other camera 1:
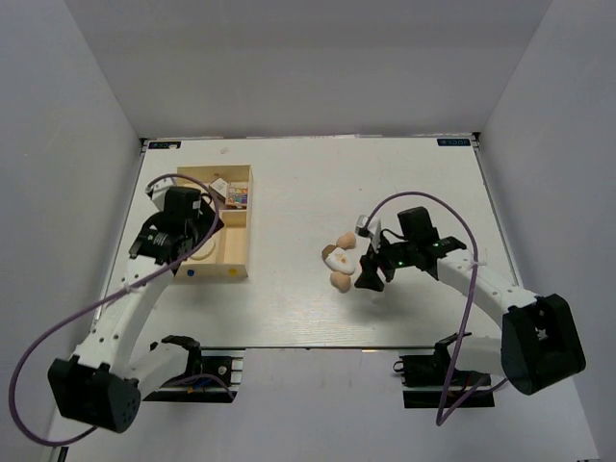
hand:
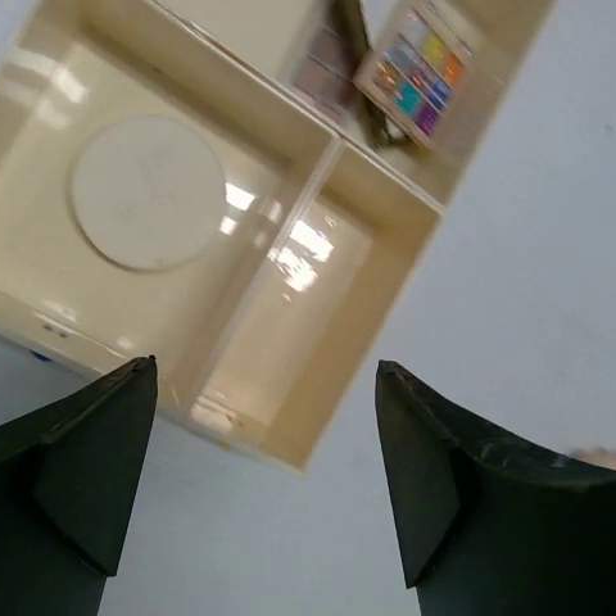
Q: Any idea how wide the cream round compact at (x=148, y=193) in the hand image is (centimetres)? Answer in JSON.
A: {"answer_cm": 8.8}
